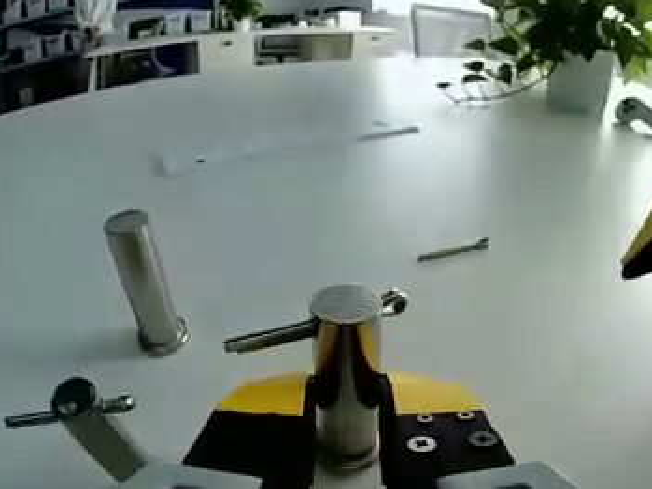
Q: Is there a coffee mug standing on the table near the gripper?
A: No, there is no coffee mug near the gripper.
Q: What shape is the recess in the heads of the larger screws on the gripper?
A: A cross
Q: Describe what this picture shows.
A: A black and yellow gripper holds a metal pin with a split pin through it over a white table, with other metal pins and a loose split pin nearby and a leafy potted plant at the back.
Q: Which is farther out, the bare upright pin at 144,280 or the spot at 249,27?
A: the spot at 249,27
